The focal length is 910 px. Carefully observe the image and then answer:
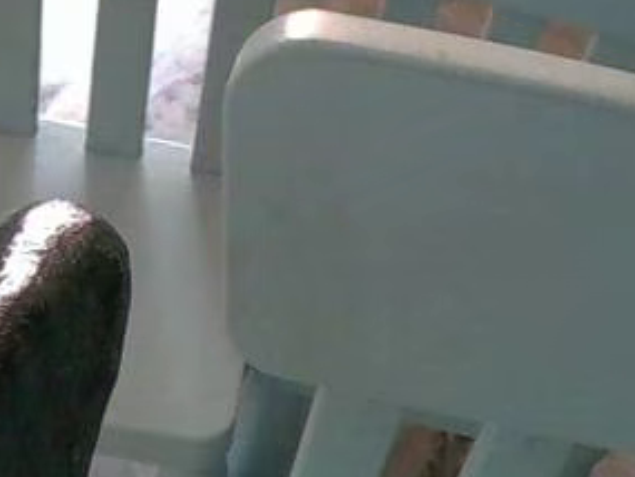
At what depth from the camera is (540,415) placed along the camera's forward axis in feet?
1.438

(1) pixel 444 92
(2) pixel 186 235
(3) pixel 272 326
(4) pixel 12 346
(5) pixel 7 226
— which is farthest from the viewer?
(2) pixel 186 235

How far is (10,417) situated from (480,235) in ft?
1.025

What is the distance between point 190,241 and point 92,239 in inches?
25.97

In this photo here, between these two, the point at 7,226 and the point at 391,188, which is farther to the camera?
the point at 391,188

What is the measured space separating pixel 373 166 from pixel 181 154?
1.575ft

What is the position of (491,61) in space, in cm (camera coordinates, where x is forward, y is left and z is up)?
(33.6, -6.5, 6.7)

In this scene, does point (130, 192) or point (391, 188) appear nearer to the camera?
point (391, 188)

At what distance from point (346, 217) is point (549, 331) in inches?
4.14

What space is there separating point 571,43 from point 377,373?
0.432 meters

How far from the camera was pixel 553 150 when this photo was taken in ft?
1.121

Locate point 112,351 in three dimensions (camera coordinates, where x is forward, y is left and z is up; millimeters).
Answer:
(103, 23, -12)

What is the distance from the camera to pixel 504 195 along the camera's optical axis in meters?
0.357

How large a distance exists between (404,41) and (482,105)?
3.9 cm

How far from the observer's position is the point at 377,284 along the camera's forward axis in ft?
1.304

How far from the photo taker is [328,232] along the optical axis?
15.13 inches

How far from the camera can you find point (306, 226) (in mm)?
385

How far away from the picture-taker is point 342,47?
0.335 m

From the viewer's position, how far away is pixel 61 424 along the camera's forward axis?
3.38 inches

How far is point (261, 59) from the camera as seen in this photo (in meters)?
0.344

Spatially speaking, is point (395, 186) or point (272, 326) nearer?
point (395, 186)

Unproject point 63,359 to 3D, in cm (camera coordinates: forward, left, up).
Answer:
(8.6, 2.3, -1.1)

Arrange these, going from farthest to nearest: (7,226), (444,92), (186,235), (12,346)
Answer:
(186,235), (444,92), (7,226), (12,346)
